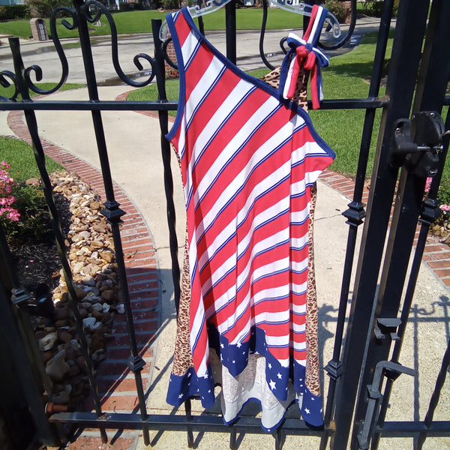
Less than 310 cm between the lens and the iron gate bar seen at 55,214?
Answer:
Yes.
What's the camera depth reading for the metal latch seen at 418,142?
Answer:
135 cm.
Camera-to-fabric bow seen at 306,61 range?
Answer:
129 cm.
depth of the point at 430,373
Answer:
218 cm.
